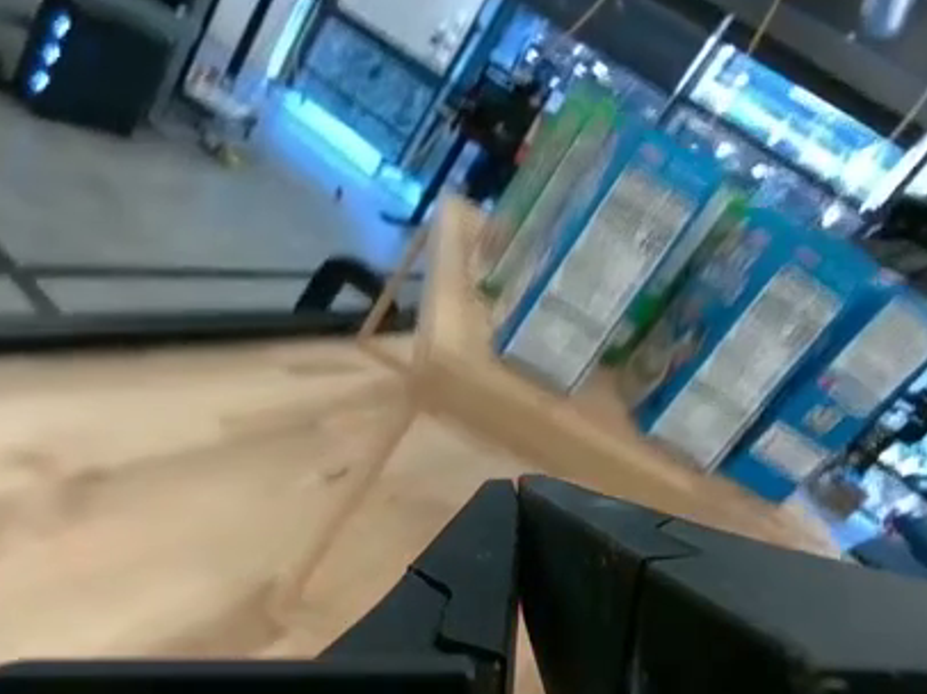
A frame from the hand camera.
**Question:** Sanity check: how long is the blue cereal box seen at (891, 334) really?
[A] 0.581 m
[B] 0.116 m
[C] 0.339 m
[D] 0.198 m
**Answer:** [B] 0.116 m

